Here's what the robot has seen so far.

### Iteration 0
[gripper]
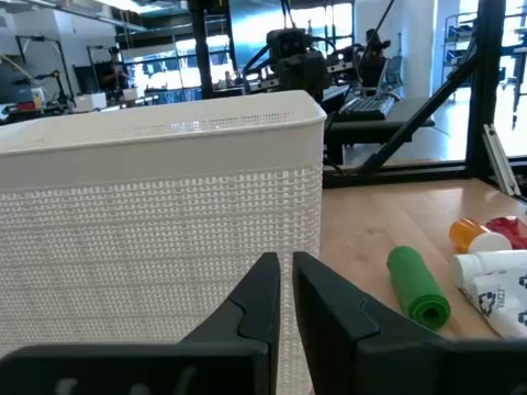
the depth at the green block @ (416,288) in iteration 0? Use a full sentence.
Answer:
The camera is separated from the green block @ (416,288) in iteration 0 by 35.0cm.

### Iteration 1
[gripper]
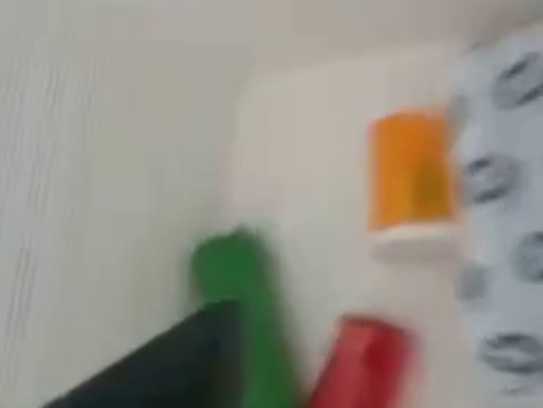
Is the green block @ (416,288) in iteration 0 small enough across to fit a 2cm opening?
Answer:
no
